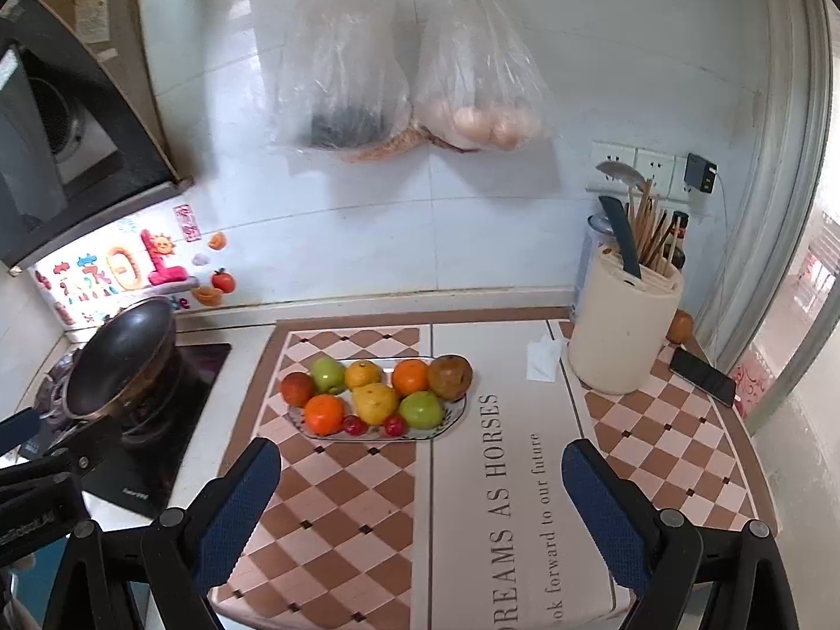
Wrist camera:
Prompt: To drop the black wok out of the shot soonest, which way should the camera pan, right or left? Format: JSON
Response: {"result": "right"}

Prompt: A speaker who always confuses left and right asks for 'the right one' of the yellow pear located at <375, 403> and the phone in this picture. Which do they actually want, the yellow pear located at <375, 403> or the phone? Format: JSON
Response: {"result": "the yellow pear"}

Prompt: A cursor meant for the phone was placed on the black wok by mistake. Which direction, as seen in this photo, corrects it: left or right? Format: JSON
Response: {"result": "right"}

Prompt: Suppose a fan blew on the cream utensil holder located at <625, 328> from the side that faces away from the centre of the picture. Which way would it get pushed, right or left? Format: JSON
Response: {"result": "left"}

